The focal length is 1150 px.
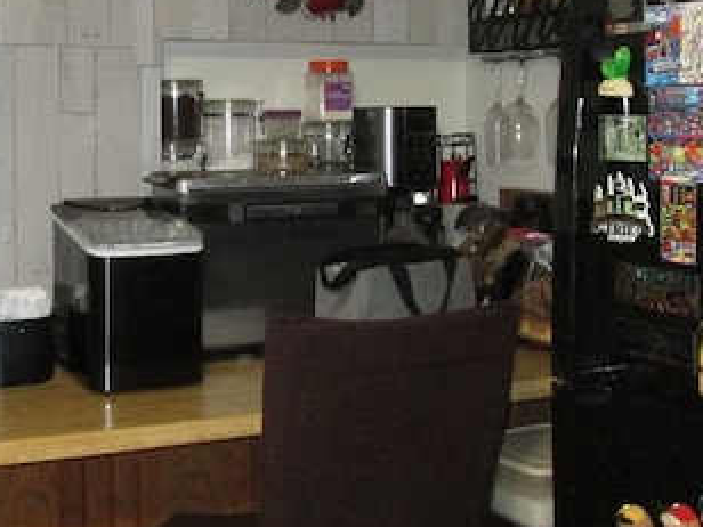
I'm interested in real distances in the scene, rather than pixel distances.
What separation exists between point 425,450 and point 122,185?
3.45ft

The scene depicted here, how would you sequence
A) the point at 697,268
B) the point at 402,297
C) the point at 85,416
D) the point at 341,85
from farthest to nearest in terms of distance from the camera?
the point at 341,85, the point at 402,297, the point at 85,416, the point at 697,268

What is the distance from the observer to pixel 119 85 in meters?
2.40

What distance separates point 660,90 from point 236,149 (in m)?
1.17

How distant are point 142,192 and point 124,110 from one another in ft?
0.60

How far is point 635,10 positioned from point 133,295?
3.15 feet

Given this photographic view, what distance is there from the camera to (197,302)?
2084 millimetres

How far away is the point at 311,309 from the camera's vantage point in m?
2.37

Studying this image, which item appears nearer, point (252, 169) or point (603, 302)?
point (603, 302)

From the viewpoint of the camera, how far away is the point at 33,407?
1936 mm

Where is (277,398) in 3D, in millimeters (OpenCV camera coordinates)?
(-102, 181, 1577)

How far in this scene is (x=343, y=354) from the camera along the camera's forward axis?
5.13ft

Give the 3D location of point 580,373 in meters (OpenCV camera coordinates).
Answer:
(0.33, 0.16, 1.76)

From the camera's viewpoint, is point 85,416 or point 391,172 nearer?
point 85,416

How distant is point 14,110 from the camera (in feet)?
7.55

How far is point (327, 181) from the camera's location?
2.33m

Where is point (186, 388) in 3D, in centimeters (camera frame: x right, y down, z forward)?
(-30, 23, 208)

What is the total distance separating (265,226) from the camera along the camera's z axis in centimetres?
230

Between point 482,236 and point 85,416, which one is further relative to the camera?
point 482,236

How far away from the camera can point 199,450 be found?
2211 millimetres

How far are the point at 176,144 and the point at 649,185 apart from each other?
3.78 ft

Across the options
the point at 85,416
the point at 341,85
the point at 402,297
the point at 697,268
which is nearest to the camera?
the point at 697,268

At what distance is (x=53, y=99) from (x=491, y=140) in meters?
1.08
